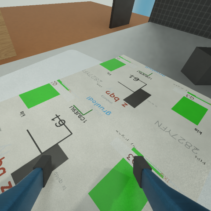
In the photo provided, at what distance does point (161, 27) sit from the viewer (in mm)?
492

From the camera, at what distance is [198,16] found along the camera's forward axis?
18.03 inches

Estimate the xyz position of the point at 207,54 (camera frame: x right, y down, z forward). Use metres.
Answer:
(0.159, -0.082, 0.222)

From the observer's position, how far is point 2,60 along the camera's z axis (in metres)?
1.455

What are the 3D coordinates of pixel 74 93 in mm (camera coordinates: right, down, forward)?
(-45, -17, 181)

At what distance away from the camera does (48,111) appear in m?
0.152

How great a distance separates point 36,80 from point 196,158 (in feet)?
0.741

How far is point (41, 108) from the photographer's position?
0.154 m

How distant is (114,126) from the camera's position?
15.3cm

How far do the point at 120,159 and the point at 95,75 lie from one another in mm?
144

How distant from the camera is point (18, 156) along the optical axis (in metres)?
0.111

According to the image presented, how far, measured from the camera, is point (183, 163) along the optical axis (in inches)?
5.34

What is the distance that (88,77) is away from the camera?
0.698 feet

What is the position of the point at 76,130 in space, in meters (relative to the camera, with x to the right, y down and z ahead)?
(-0.033, 0.028, 0.140)
